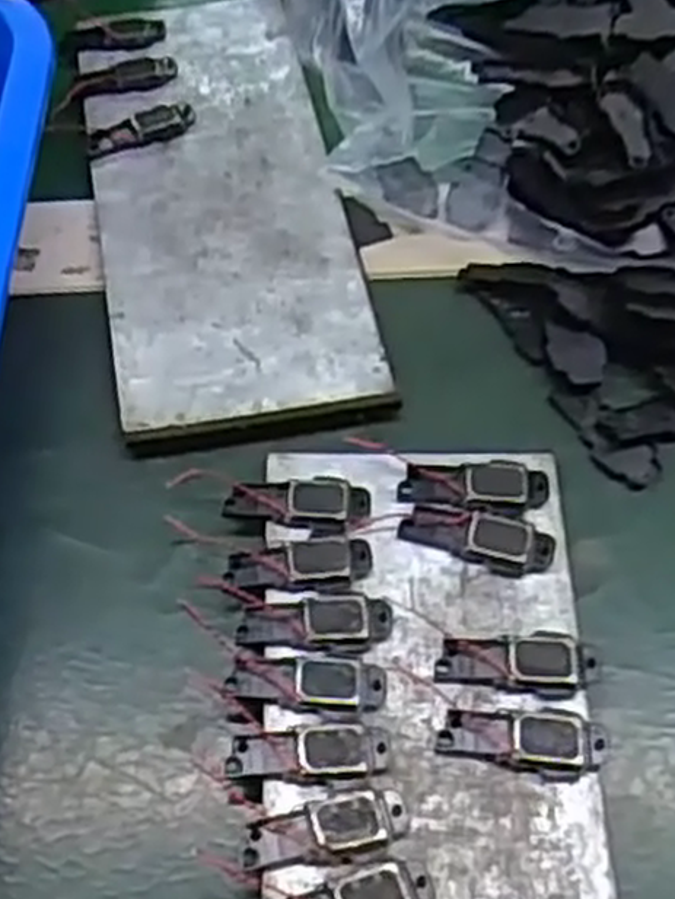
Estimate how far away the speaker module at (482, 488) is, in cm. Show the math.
Endpoints: (399, 483), (549, 493)
Actual span ≈ 4.1 cm
Span in the image = √((549 - 399)² + (493 - 483)²) = 150 px
Focal length ≈ 1150 px
Distance from the camera = focal length · actual span / span in the image = 1150 · 4.1 / 150 = 31.4 cm
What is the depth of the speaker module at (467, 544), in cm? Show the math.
Endpoints: (408, 515), (552, 562)
Actual span ≈ 4.0 cm
Span in the image = √((552 - 408)² + (562 - 515)²) = 151 px
Distance from the camera = focal length · actual span / span in the image = 1150 · 4.0 / 151 = 30.5 cm
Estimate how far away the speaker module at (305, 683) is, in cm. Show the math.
Endpoints: (225, 680), (386, 689)
Actual span ≈ 4.0 cm
Span in the image = √((386 - 225)² + (689 - 680)²) = 161 px
Distance from the camera = focal length · actual span / span in the image = 1150 · 4.0 / 161 = 28.6 cm
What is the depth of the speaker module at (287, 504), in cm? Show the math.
Endpoints: (229, 492), (371, 510)
Actual span ≈ 3.9 cm
Span in the image = √((371 - 229)² + (510 - 492)²) = 143 px
Distance from the camera = focal length · actual span / span in the image = 1150 · 3.9 / 143 = 31.4 cm
